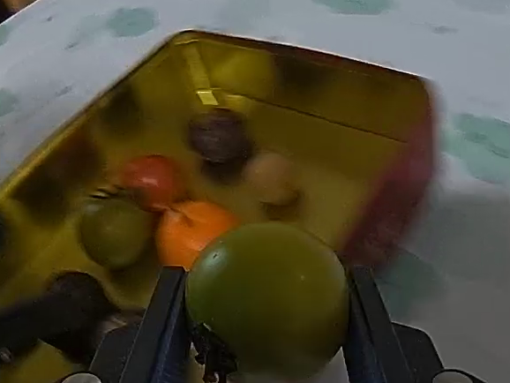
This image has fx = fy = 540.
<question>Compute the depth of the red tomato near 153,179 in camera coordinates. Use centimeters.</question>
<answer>Around 27.4 cm.</answer>
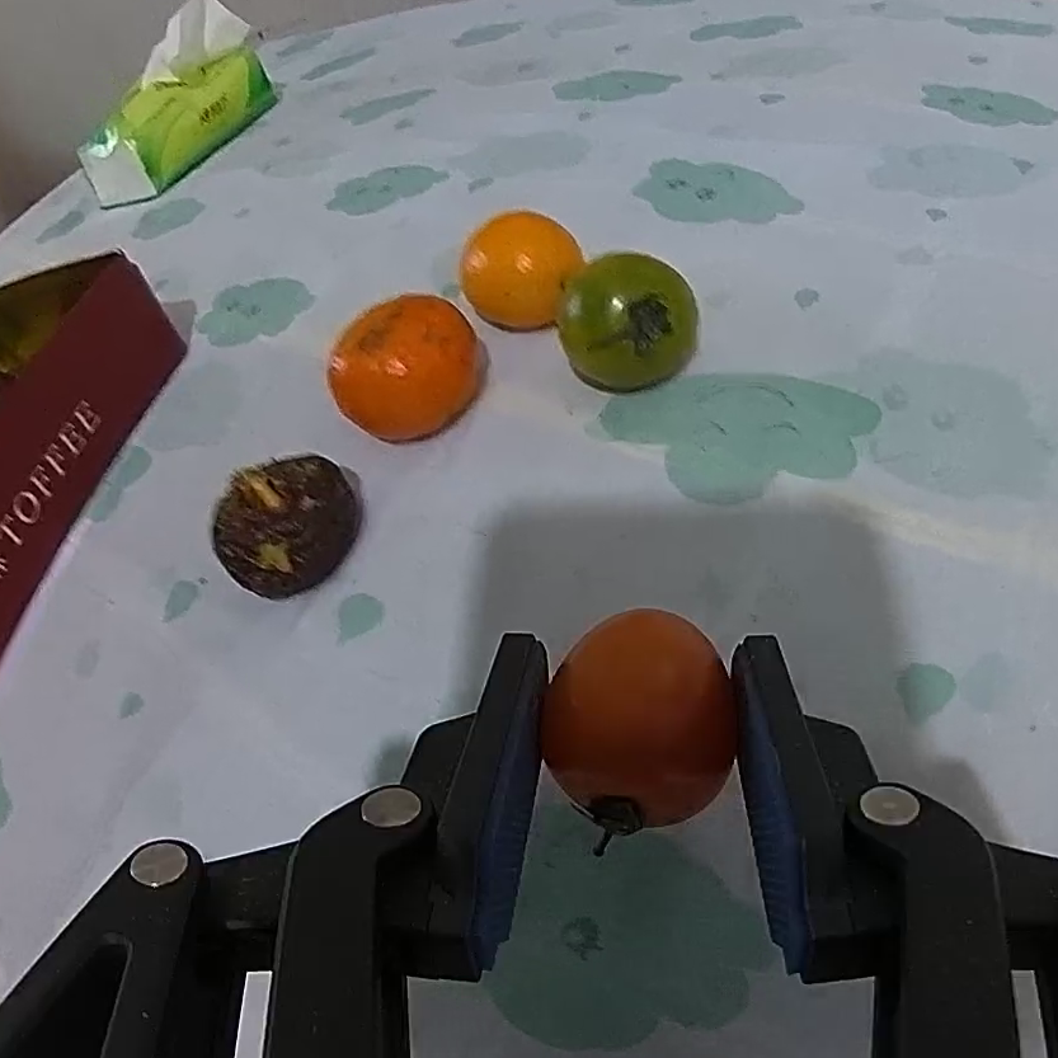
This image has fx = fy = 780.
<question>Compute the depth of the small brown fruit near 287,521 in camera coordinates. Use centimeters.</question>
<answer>Around 17.2 cm.</answer>
